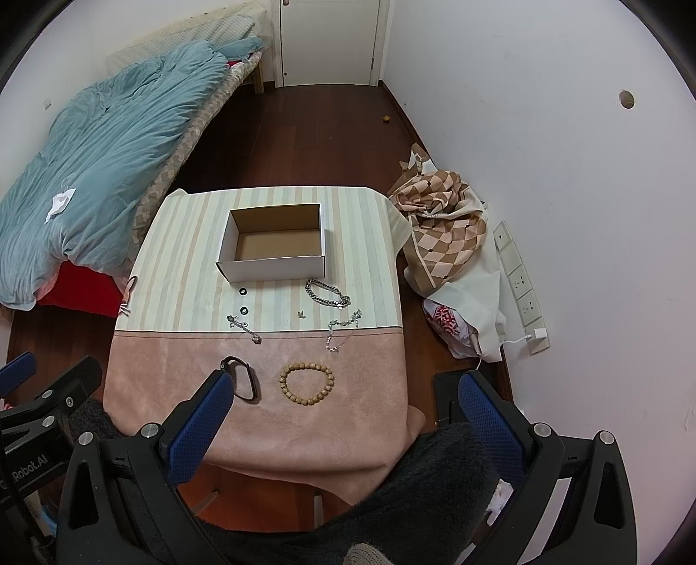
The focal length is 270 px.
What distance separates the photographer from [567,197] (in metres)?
0.474

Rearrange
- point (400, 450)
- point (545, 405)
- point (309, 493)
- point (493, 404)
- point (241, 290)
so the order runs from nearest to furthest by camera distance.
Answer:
point (493, 404)
point (400, 450)
point (241, 290)
point (545, 405)
point (309, 493)

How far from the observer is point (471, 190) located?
90.8 centimetres

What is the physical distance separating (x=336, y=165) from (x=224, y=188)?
1.969 feet

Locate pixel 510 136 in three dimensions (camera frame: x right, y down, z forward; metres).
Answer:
(0.528, -0.513, 0.633)

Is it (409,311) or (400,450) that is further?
(409,311)

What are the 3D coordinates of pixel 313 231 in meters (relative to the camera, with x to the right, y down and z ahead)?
(-0.064, -0.127, 0.519)

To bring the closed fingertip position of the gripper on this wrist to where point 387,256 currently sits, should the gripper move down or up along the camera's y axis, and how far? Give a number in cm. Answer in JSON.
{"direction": "up", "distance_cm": 11.2}

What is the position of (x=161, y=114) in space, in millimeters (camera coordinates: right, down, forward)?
(-621, -610, 581)

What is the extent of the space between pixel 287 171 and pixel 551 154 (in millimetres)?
1183

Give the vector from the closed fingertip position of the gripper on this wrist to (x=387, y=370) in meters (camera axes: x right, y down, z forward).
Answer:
(0.065, 0.083, 0.283)

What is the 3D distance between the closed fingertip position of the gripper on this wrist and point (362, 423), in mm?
291

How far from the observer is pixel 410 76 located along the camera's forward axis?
50.60 inches

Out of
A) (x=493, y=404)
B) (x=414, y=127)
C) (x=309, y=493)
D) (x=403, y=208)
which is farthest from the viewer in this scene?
(x=414, y=127)

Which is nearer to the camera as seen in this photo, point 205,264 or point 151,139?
point 205,264

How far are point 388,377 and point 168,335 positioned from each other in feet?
1.293

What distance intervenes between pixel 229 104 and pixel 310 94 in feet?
2.285

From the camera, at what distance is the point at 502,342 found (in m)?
0.778

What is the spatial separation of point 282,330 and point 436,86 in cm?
138.7

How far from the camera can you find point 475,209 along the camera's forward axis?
2.519ft

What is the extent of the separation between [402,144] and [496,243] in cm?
99.7

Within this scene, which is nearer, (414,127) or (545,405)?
(545,405)

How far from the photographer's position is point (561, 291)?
1.771 ft

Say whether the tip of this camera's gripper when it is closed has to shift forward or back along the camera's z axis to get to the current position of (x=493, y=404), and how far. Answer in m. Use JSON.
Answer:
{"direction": "back", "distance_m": 0.048}

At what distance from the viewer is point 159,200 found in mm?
623

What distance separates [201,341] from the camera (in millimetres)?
410

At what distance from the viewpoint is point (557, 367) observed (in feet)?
1.805
